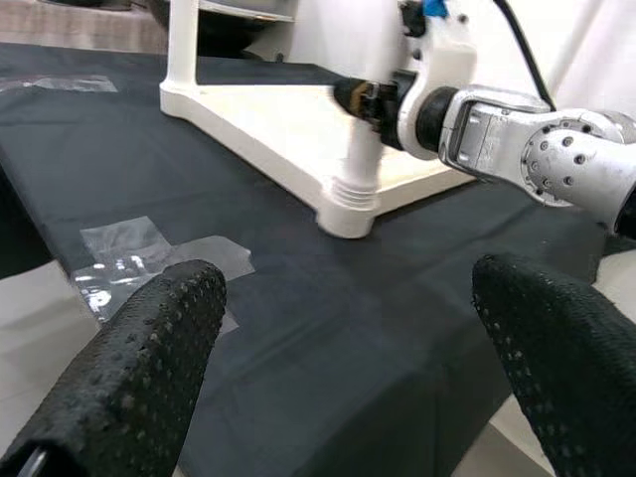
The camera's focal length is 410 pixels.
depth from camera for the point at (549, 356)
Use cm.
approximately 7.3 cm
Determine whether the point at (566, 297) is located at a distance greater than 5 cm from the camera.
yes
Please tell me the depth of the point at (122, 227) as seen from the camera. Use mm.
approximately 336 mm
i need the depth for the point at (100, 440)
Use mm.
approximately 54 mm
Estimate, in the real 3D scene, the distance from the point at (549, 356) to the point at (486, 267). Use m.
approximately 0.028 m
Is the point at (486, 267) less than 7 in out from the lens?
yes
